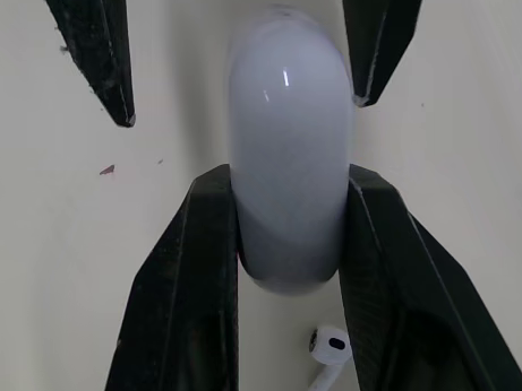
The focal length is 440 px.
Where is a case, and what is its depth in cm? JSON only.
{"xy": [290, 141], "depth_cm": 6.8}
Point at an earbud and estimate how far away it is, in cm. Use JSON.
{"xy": [327, 356], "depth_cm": 15.6}
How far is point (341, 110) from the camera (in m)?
0.072
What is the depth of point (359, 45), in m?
0.090
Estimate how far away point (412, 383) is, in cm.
6.3
